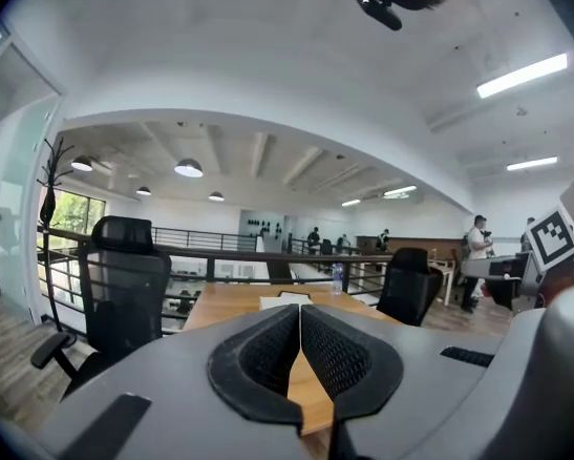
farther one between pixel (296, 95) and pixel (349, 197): pixel (349, 197)
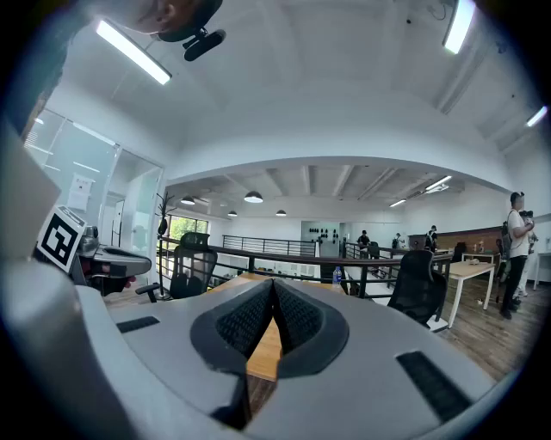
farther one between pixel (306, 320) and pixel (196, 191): pixel (196, 191)
